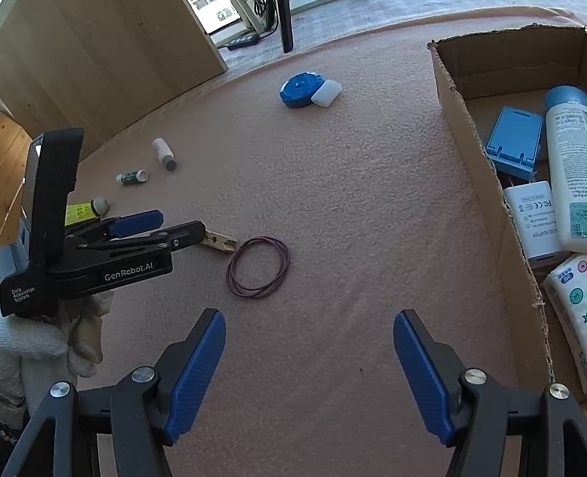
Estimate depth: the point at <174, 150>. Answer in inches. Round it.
About 15 in from the camera.
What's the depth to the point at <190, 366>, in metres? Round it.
Estimated at 0.08 m.
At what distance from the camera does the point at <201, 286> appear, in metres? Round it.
That's 0.25 m.
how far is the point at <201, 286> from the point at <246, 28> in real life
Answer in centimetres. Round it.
Around 49 cm, point to point.
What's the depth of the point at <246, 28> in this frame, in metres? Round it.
I'd say 0.48 m.
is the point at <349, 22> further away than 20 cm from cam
yep
